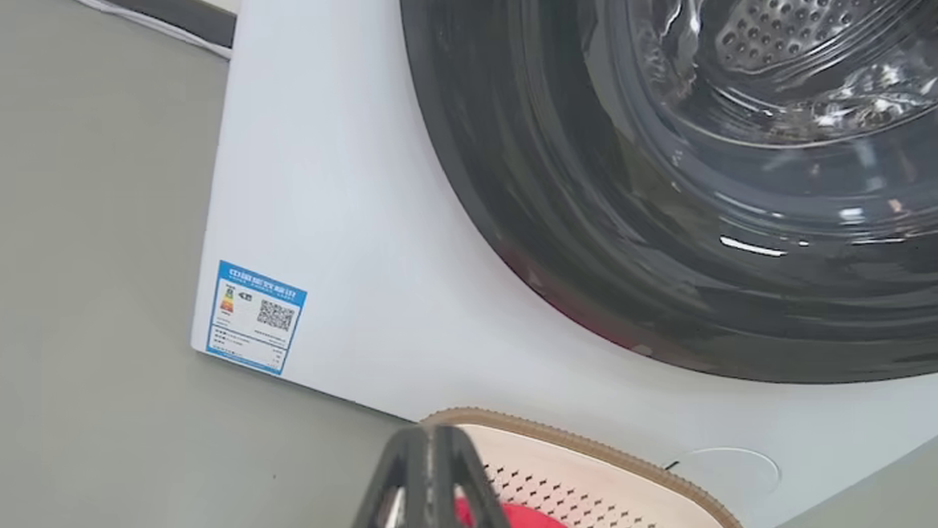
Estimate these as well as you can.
Q1. Would the blue-bordered label make it through a 20 cm-wide passage?
A1. yep

Q2. The laundry basket is how far from the camera (cm)? Round it.
A2. The laundry basket lies at roughly 56 cm from the camera.

